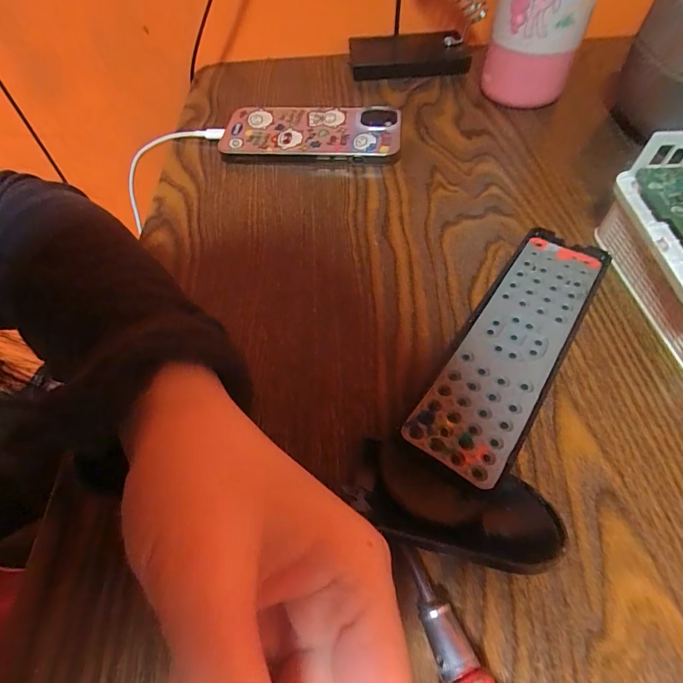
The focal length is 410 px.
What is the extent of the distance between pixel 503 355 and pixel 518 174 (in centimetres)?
16.1

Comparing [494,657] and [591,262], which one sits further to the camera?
[591,262]

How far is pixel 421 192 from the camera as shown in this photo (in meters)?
0.285

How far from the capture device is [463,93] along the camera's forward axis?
0.352 meters

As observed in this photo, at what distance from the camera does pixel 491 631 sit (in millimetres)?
148

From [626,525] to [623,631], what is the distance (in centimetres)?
3.8

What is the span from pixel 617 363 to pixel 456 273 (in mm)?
95

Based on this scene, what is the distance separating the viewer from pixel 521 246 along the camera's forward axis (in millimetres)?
245

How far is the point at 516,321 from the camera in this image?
0.701 feet

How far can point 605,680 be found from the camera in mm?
139

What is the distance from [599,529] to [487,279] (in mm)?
135

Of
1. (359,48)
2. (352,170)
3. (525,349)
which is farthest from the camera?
(359,48)

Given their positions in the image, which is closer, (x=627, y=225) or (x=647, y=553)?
(x=647, y=553)

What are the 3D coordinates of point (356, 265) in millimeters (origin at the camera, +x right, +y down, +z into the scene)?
(9, -48, 257)

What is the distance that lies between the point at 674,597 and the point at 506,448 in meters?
0.076

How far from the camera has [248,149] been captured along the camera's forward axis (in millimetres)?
317

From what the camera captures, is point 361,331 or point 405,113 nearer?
point 361,331

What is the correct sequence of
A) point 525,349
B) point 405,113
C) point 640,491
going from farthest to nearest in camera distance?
point 405,113, point 525,349, point 640,491

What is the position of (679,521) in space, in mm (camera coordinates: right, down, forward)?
(138, 73, 165)

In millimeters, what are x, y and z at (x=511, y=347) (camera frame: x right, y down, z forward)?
(86, 3, 206)

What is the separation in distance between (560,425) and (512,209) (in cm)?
15.2

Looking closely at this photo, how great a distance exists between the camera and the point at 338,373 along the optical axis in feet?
0.709

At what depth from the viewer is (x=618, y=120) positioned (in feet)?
1.072
